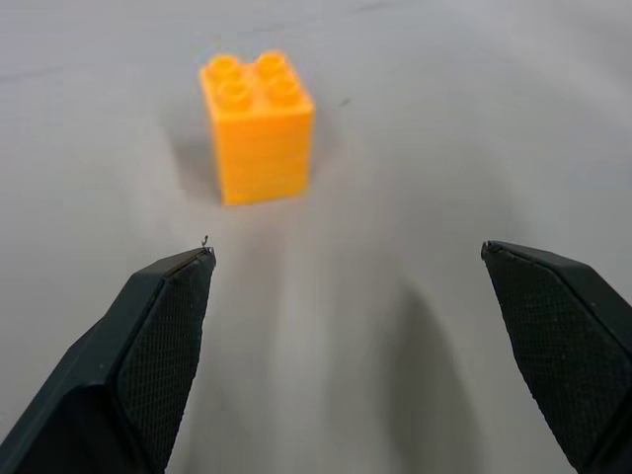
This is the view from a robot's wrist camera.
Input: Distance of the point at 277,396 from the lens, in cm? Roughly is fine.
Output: 11 centimeters
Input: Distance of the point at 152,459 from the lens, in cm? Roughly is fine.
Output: 6 centimeters
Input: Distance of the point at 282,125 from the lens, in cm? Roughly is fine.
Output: 13 centimeters
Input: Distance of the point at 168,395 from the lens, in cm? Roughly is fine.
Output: 7 centimeters
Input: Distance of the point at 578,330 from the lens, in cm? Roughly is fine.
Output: 7 centimeters
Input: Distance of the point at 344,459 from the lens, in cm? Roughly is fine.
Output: 10 centimeters
